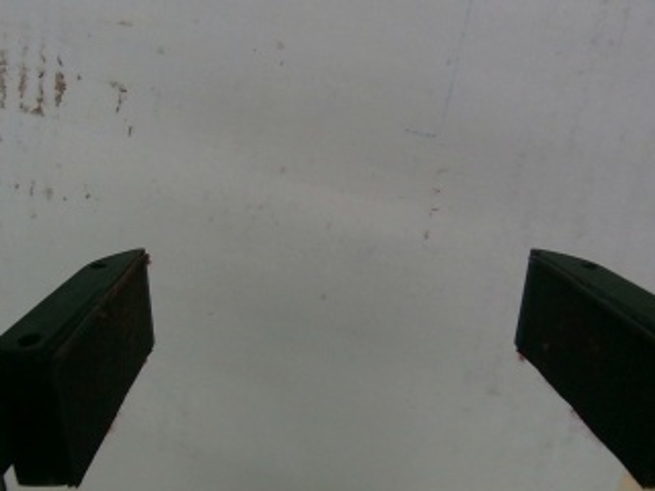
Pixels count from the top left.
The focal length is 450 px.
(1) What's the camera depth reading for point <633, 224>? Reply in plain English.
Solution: Somewhere near 21.7 centimeters.
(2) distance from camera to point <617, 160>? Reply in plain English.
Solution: About 21.4 centimeters from the camera.
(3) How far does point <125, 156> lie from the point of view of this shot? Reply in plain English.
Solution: Approximately 22.9 centimeters.
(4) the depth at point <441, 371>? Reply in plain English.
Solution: Depth: 23.3 centimeters.
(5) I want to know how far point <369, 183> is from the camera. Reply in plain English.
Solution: 22.3 centimeters from the camera.
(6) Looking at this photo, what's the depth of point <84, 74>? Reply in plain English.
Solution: Estimated at 22.4 centimeters.
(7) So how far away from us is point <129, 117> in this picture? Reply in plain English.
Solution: Around 22.6 centimeters.
